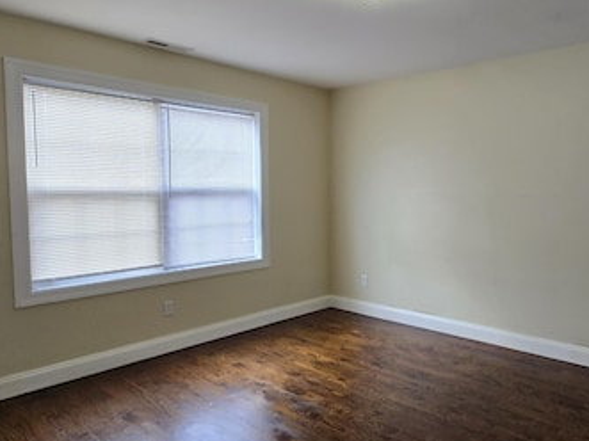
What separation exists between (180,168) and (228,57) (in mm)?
966

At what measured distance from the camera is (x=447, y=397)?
280 centimetres

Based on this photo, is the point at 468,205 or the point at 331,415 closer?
the point at 331,415

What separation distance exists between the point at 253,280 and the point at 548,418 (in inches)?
111

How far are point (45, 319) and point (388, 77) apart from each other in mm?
3235

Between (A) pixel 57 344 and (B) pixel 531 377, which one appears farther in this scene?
(A) pixel 57 344

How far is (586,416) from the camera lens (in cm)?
238

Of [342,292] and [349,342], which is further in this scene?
[342,292]

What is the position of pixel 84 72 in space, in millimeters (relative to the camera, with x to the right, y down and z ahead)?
(-1346, -995, 3550)

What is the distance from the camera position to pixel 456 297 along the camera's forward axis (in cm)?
396

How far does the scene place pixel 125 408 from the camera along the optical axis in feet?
10.0

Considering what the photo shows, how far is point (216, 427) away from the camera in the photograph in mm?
2713

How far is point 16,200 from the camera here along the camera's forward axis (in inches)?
132

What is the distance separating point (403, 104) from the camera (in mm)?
4287

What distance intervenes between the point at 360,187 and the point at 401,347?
1.73 metres

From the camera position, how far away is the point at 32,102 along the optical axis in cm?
341

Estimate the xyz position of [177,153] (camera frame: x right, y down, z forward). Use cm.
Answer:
(-89, -53, 409)

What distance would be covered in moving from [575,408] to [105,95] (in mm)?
3709

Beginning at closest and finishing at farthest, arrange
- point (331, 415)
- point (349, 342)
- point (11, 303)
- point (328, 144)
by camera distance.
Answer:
point (331, 415) → point (11, 303) → point (349, 342) → point (328, 144)

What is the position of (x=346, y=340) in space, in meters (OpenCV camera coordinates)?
(0.46, 1.02, 4.02)

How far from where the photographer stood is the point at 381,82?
4.47 m

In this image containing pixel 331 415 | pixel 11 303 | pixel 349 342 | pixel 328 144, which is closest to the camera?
pixel 331 415

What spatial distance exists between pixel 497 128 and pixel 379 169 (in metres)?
1.31
